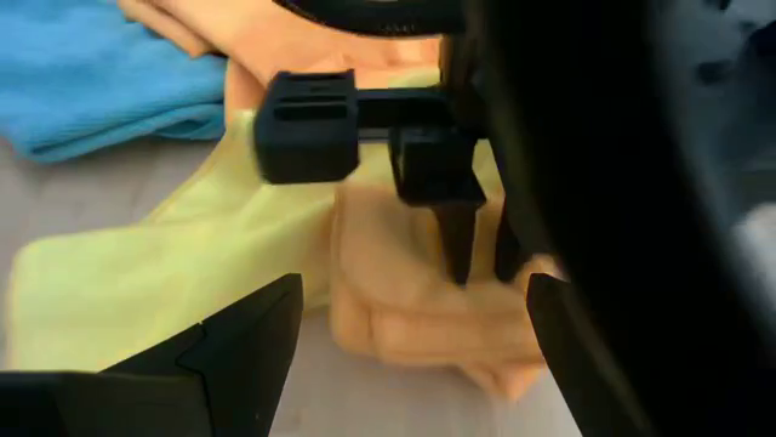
Compared with the jaws, is the cloth at 103,85 on the left or the right?
left
Is the cloth at 103,85 beyond where the jaws end up after a 20 cm advance along their pointing direction?
no
Homework: in the wrist camera image, how far above or below the gripper axis is the cloth at 103,85? [cm]
up: 5.0 cm
